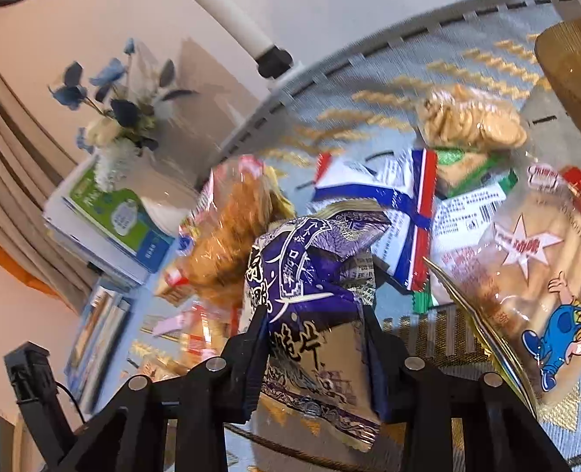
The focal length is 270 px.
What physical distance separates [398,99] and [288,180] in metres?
0.148

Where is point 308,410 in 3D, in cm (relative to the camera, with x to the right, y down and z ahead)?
(0.6, 7.1, 9.2)

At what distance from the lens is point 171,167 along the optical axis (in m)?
0.516

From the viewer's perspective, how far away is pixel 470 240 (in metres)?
0.113

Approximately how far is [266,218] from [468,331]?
0.443 feet

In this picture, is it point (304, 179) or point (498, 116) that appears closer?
point (498, 116)

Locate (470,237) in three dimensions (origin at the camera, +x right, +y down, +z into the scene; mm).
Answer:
(92, 0, 114)

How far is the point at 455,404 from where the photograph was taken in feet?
0.182

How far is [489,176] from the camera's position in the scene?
13.9cm

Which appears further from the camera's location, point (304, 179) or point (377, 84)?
point (304, 179)

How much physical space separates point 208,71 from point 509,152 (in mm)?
377

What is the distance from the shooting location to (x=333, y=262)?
109 mm

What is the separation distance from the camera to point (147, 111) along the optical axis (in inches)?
13.83

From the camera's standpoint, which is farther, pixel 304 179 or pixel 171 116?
pixel 171 116

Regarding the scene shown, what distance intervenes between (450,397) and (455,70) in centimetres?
25.2

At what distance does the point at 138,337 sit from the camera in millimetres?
373

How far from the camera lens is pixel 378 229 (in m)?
0.120

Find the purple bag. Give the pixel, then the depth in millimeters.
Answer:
(311, 310), 94 millimeters
